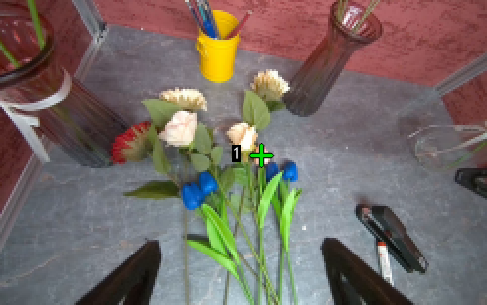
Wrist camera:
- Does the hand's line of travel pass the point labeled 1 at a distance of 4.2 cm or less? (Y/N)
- N.
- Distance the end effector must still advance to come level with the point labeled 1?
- 26.4 cm.
